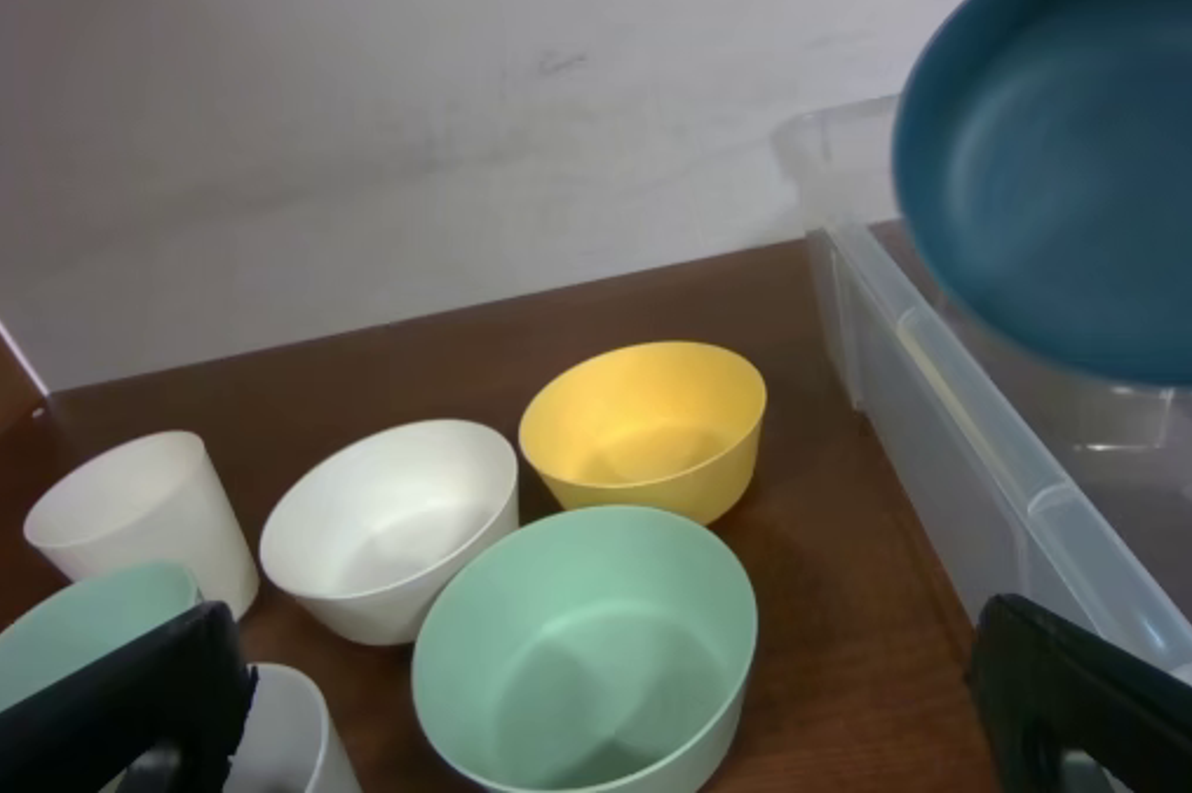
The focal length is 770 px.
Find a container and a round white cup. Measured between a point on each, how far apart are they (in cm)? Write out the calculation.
Container: pixel (644, 425), depth ≈ 42.6 cm
Round white cup: pixel (397, 510), depth ≈ 39.3 cm
Gap in the image plane ≈ 13.5 cm
Depth gap = 42.6 − 39.3 = 3.3 cm
Straight-line distance = √(gap in the image plane² + depth gap²) = √(13.5² + 3.3²) = 13.9 cm
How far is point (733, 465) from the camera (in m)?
0.34
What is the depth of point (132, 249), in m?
0.62
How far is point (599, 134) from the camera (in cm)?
57.6
